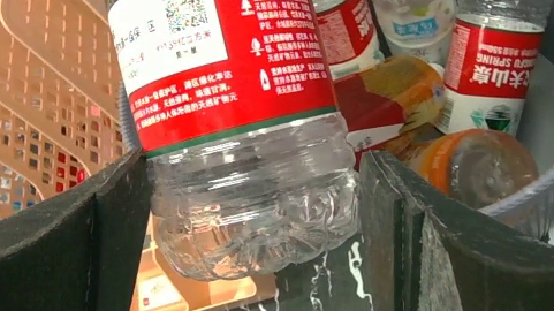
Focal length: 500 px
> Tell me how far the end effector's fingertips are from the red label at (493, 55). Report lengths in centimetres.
26.6
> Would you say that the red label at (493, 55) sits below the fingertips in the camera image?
no
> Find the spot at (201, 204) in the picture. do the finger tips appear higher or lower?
higher
